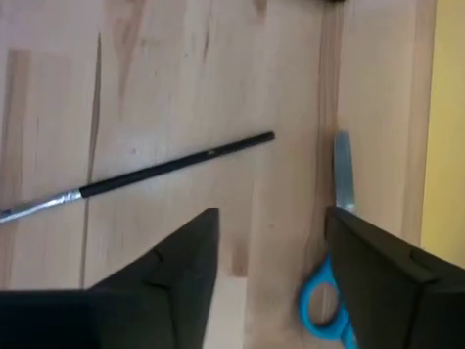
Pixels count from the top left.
Q: Were the photo reflected across its vertical midline, where would the blue scissors end up, left or right?
A: left
Q: If this photo were rotated 180 degrees, which side would the blue scissors be on, left or right?
A: left
